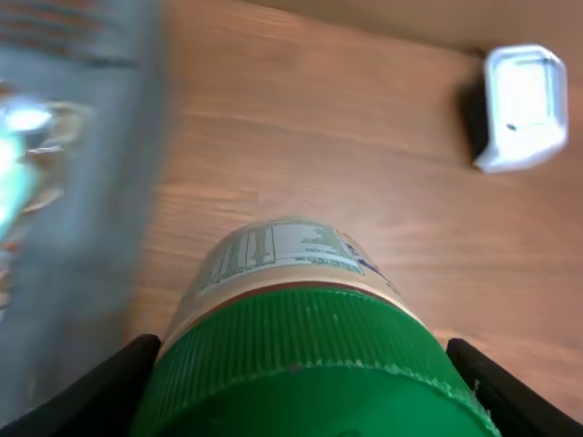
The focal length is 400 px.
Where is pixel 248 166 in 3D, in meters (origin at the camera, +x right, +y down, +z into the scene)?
(-0.050, -0.060, 0.462)

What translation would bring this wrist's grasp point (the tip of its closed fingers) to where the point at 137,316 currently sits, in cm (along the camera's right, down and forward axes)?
(-15.9, 6.7, 31.3)

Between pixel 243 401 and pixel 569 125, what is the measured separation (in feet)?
2.10

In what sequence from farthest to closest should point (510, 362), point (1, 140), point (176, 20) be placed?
1. point (176, 20)
2. point (510, 362)
3. point (1, 140)

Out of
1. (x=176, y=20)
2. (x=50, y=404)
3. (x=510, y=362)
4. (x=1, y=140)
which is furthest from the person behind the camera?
(x=176, y=20)

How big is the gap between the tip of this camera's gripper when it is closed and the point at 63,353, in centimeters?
35.2

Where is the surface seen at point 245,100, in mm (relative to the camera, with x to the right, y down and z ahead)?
(-55, -144, 482)

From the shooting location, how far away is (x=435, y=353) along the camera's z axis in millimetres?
71

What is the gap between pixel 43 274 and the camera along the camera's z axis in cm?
37.5

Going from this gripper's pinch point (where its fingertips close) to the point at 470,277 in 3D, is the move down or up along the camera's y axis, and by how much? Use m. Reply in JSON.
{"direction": "down", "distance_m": 0.036}

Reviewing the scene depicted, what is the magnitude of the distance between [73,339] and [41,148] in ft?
0.61

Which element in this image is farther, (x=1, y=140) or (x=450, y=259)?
(x=450, y=259)

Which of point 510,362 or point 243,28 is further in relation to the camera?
point 243,28

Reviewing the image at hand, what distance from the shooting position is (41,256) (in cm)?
37.8

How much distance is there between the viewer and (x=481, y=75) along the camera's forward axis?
537mm

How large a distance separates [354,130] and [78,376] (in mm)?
395

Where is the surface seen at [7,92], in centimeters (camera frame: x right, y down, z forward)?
(-28.6, -12.7, 40.0)

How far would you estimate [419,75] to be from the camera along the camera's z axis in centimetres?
52.4

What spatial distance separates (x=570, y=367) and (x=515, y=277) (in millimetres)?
121

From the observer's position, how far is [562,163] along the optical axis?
522mm

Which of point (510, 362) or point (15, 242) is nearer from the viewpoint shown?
point (15, 242)

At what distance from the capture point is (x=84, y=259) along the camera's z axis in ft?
1.26

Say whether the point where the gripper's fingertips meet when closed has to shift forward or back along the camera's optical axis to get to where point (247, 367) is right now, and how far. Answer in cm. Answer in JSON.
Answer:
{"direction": "back", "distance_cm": 3.5}

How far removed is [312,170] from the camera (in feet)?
1.55

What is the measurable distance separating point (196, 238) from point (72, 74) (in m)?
0.22

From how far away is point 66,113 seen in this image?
1.345 feet

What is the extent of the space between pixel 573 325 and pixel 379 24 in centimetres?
45.5
